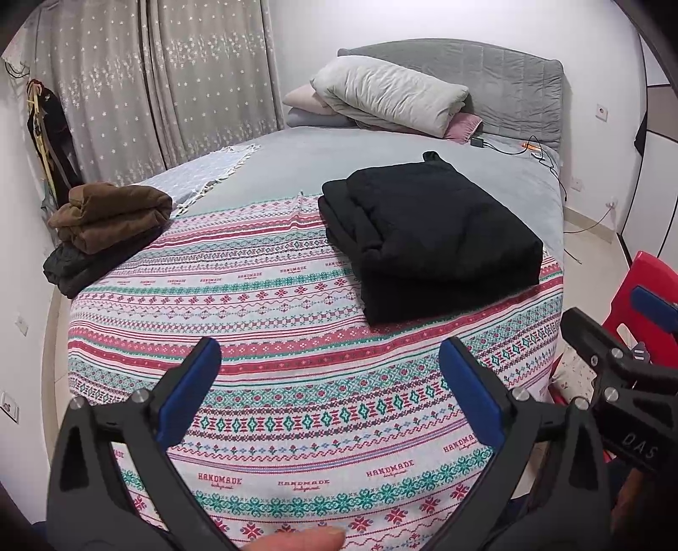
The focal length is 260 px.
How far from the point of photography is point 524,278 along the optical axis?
0.922 ft

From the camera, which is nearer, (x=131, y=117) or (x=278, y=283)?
(x=278, y=283)

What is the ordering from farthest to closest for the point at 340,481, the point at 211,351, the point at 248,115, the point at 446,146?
the point at 248,115
the point at 446,146
the point at 340,481
the point at 211,351

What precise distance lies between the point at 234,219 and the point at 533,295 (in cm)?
55.7

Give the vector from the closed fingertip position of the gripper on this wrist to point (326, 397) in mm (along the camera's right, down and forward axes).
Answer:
(-3, 79, 82)

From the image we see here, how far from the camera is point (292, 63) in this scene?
82.39 inches

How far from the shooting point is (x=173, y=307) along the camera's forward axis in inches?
12.42

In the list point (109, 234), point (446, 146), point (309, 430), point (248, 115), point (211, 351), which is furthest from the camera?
point (248, 115)

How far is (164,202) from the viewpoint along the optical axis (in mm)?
529

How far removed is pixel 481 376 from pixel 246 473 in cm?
18.8

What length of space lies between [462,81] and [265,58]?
197.6 centimetres

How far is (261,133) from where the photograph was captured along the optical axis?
2.41m

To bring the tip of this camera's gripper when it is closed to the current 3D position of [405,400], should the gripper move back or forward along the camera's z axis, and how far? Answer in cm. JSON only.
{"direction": "forward", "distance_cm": 7.1}

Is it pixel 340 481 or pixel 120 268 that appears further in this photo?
pixel 120 268

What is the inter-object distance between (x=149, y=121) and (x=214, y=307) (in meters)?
2.19

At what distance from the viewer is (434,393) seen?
0.667 ft

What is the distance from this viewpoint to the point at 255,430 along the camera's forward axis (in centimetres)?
18.6

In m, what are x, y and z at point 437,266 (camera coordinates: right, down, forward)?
(0.109, -0.002, 0.248)

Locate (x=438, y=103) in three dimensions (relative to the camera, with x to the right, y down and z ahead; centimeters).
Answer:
(56.4, -85.6, 107.5)

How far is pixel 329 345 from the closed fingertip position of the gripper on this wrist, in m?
0.14

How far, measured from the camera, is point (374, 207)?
1.050 ft

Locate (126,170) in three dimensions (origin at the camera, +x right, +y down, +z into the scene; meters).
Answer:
(-1.662, -0.801, 1.530)

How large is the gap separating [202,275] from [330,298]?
0.680 ft

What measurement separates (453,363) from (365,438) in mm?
130

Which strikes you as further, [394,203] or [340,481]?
[394,203]

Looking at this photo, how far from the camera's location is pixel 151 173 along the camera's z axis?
1.73 metres

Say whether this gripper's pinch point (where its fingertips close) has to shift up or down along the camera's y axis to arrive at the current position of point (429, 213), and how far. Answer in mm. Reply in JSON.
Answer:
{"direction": "up", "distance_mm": 102}
